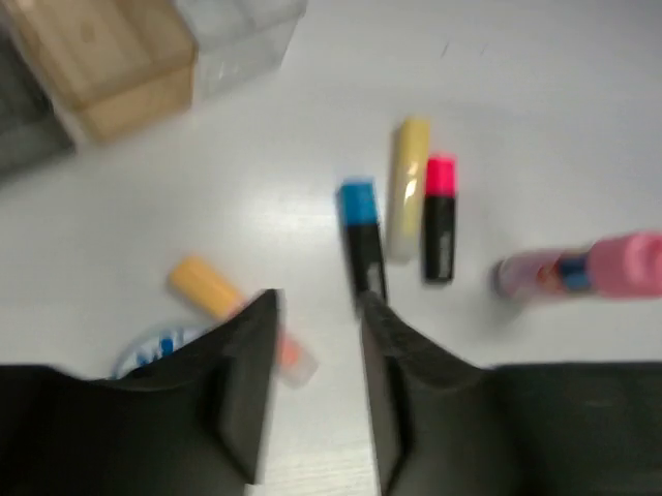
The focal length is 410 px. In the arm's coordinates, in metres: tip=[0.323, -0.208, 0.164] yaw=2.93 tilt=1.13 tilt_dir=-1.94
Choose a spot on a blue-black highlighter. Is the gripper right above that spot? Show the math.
Blue-black highlighter: at (359, 217)
Spot straight below the gripper: (259, 319)
Offset right in the picture ~ 0.071 m
Offset up in the picture ~ 0.077 m
Picture right, in the arm's axes = (cos(yaw), sin(yaw)) = (cos(2.93), sin(2.93)) = (-0.978, 0.210)
Picture up, in the arm's axes = (-sin(yaw), cos(yaw)) = (-0.210, -0.978)
Move = offset right * picture right + offset up * picture up = 0.071 * (-0.978, 0.210) + 0.077 * (-0.210, -0.978) = (-0.086, -0.060) m
New position = tip + move = (0.323, -0.208) + (-0.086, -0.060) = (0.237, -0.268) m
Length of the move = sqrt((-0.086)**2 + (-0.060)**2) = 0.105 m
Lined up (within 0.02 m)? 0.105 >= 0.02, so no
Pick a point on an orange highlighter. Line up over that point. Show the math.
Orange highlighter: at (193, 278)
Spot straight below the gripper: (259, 319)
Offset right in the picture ~ -0.046 m
Offset up in the picture ~ 0.025 m
Picture right, in the arm's axes = (cos(yaw), sin(yaw)) = (cos(2.93), sin(2.93)) = (-0.978, 0.210)
Picture up, in the arm's axes = (-sin(yaw), cos(yaw)) = (-0.210, -0.978)
Move = offset right * picture right + offset up * picture up = -0.046 * (-0.978, 0.210) + 0.025 * (-0.210, -0.978) = (0.040, -0.034) m
New position = tip + move = (0.323, -0.208) + (0.040, -0.034) = (0.363, -0.242) m
Length of the move = sqrt(0.040**2 + (-0.034)**2) = 0.052 m
Lined up already (within 0.02 m)? 0.052 >= 0.02, so no
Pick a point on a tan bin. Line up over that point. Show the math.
Tan bin: at (116, 59)
Spot straight below the gripper: (259, 319)
Offset right in the picture ~ -0.109 m
Offset up in the picture ~ 0.179 m
Picture right, in the arm's axes = (cos(yaw), sin(yaw)) = (cos(2.93), sin(2.93)) = (-0.978, 0.210)
Picture up, in the arm's axes = (-sin(yaw), cos(yaw)) = (-0.210, -0.978)
Move = offset right * picture right + offset up * picture up = -0.109 * (-0.978, 0.210) + 0.179 * (-0.210, -0.978) = (0.069, -0.198) m
New position = tip + move = (0.323, -0.208) + (0.069, -0.198) = (0.392, -0.406) m
Length of the move = sqrt(0.069**2 + (-0.198)**2) = 0.210 m
Lined up already (within 0.02 m)? 0.210 >= 0.02, so no
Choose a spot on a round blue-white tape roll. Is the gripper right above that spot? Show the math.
Round blue-white tape roll: at (161, 340)
Spot straight below the gripper: (259, 319)
Offset right in the picture ~ -0.059 m
Offset up in the picture ~ -0.016 m
Picture right, in the arm's axes = (cos(yaw), sin(yaw)) = (cos(2.93), sin(2.93)) = (-0.978, 0.210)
Picture up, in the arm's axes = (-sin(yaw), cos(yaw)) = (-0.210, -0.978)
Move = offset right * picture right + offset up * picture up = -0.059 * (-0.978, 0.210) + (-0.016) * (-0.210, -0.978) = (0.061, 0.003) m
New position = tip + move = (0.323, -0.208) + (0.061, 0.003) = (0.384, -0.205) m
Length of the move = sqrt(0.061**2 + 0.003**2) = 0.061 m
Lined up (within 0.02 m)? 0.061 >= 0.02, so no
